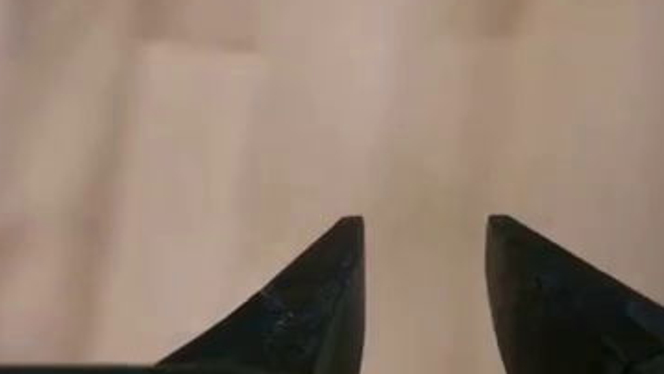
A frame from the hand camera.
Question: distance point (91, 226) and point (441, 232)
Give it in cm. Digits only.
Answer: 12.5

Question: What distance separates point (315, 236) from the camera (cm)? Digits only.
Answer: 21.9

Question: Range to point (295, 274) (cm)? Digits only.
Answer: 8.4

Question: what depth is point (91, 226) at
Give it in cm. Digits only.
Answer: 22.2

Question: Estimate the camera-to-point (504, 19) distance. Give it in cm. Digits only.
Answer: 21.1

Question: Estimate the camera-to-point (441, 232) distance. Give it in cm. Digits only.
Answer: 21.6

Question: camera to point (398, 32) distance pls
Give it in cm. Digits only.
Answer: 21.3

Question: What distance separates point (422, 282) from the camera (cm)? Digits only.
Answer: 21.8

